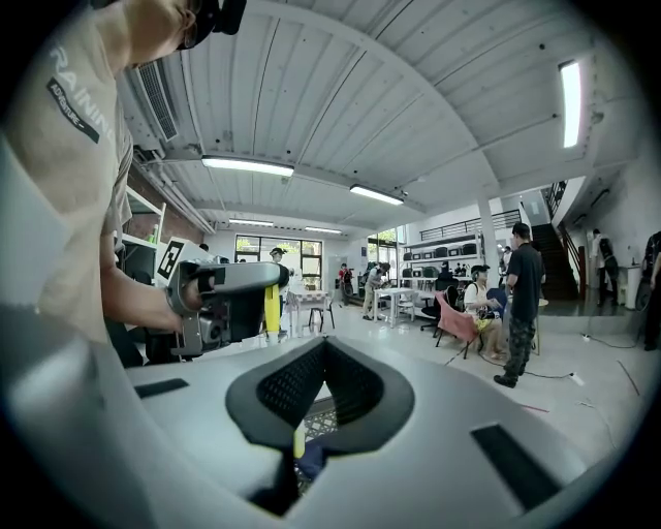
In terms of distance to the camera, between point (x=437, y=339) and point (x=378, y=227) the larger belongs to point (x=378, y=227).
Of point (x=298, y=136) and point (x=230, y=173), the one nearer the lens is point (x=298, y=136).
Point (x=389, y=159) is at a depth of 2.07 m.
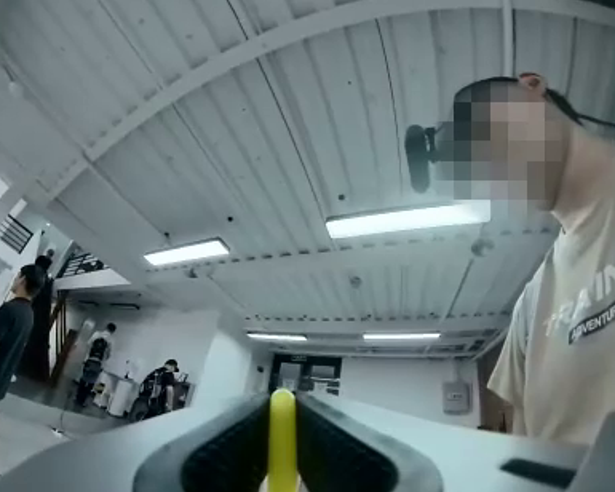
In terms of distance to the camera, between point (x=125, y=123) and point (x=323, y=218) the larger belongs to point (x=323, y=218).
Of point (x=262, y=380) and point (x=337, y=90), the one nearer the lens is point (x=337, y=90).
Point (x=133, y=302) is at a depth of 4.69 m.
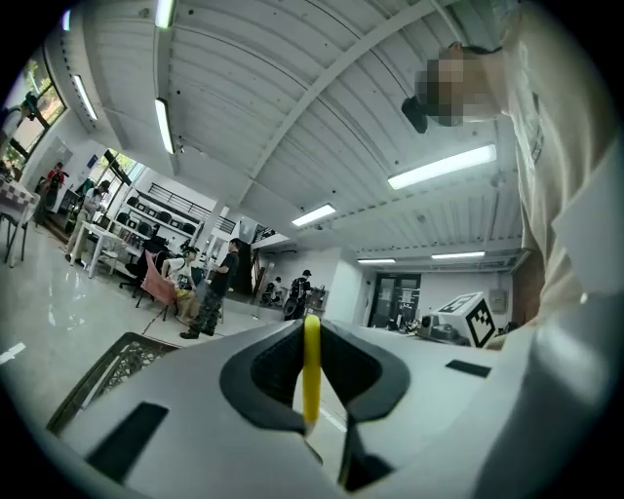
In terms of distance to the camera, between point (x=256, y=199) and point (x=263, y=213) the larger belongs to point (x=263, y=213).
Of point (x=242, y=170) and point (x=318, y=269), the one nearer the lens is point (x=242, y=170).
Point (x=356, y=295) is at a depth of 4.92 m.
